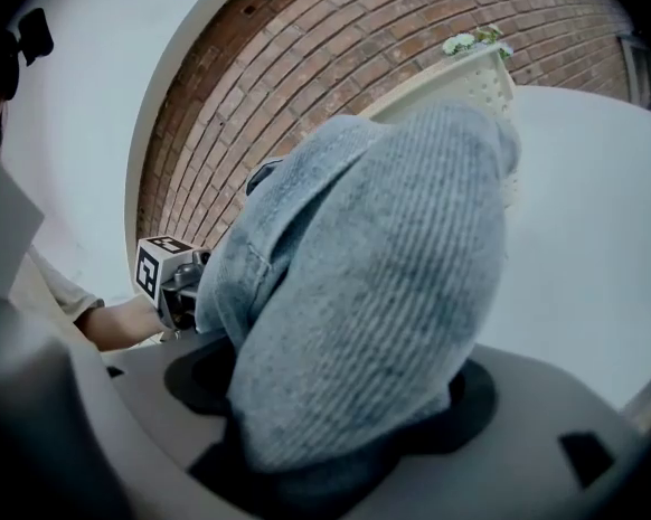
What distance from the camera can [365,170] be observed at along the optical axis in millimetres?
68

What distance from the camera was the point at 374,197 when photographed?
0.066 metres

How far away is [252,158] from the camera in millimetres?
487

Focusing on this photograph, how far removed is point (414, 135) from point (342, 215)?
49 mm

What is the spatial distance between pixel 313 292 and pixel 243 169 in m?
0.622

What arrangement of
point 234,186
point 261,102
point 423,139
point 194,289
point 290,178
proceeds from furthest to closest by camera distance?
point 234,186 → point 261,102 → point 194,289 → point 290,178 → point 423,139

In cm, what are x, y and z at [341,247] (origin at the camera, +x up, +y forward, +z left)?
(0.5, 7.3, -0.7)

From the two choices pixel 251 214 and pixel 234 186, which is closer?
pixel 251 214

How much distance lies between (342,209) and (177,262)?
22.3 cm

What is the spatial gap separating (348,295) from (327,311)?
1.1 centimetres

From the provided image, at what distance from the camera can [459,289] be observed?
5.2 centimetres

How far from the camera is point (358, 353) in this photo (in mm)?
59

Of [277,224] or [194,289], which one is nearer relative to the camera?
[277,224]

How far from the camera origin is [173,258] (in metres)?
0.170

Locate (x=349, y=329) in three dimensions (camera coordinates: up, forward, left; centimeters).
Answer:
(-2.7, 6.2, -0.9)

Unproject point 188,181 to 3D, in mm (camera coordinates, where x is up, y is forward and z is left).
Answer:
(315, 545, 570)

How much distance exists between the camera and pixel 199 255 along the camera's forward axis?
0.668ft

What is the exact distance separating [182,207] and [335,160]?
2.939 ft

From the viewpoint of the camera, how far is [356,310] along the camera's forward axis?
6.3 centimetres

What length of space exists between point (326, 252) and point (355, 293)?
0.023m

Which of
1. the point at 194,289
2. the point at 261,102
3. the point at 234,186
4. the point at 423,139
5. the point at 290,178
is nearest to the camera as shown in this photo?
the point at 423,139

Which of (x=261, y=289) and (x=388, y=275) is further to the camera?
(x=261, y=289)

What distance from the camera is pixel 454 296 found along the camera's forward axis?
0.052 m
